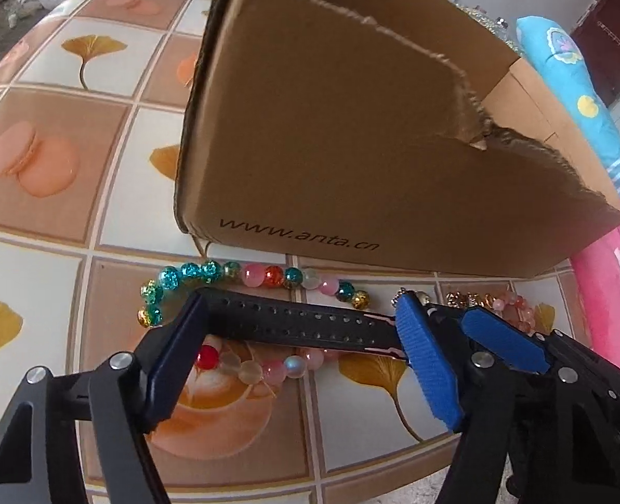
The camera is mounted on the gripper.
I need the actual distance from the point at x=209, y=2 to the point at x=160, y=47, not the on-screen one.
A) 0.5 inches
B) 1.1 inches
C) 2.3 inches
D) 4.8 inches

D

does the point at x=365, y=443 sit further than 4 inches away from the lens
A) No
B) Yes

B

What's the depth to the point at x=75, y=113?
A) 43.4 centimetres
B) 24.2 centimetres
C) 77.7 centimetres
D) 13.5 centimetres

D

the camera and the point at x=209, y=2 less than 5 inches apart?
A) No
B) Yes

A

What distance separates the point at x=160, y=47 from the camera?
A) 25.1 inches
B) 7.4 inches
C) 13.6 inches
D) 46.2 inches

B

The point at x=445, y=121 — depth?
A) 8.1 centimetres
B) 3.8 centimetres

A

